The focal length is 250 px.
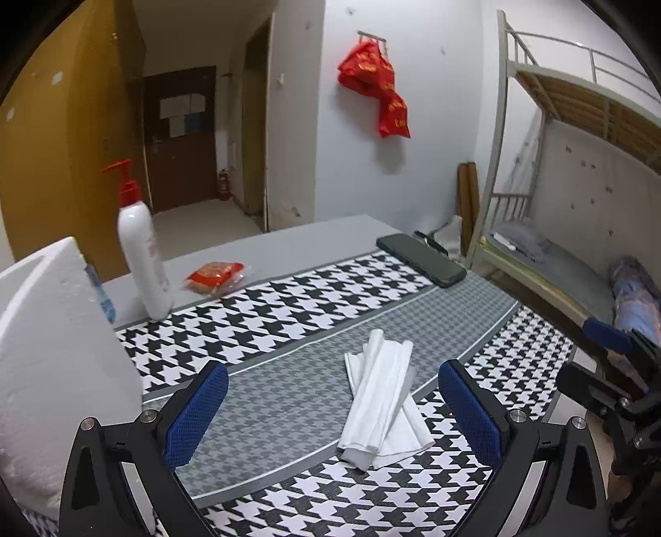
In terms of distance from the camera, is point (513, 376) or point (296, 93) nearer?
point (513, 376)

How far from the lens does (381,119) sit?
1.200 metres

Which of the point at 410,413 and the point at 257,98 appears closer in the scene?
the point at 410,413

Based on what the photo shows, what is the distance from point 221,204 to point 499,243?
3.182 metres

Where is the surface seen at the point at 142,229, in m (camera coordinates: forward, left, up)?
(0.215, 0.207, 0.063)

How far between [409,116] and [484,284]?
4.763 ft

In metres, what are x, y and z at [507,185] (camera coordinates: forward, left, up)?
(1.671, -1.492, 0.871)

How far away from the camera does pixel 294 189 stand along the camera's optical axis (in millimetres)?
1507

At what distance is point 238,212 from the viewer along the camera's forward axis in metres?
2.768

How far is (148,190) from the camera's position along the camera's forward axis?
262.1cm

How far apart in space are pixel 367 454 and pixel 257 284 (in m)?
0.260

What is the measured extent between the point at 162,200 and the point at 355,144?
3.027 meters

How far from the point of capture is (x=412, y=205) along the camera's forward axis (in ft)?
5.713

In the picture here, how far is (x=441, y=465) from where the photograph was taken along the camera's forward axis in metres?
0.154

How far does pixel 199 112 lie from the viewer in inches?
97.63

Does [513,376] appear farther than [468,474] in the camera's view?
Yes

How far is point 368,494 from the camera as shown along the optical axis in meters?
0.139

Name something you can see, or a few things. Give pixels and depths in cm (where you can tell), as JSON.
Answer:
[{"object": "black phone", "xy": [422, 260], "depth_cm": 39.9}, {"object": "white pump bottle", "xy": [141, 252], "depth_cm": 22.0}, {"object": "white foam box", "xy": [50, 355]}, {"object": "red snack packet", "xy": [215, 277], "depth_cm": 31.5}, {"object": "bunk bed", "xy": [575, 269]}, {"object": "houndstooth table cover", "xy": [289, 306], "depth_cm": 31.0}]
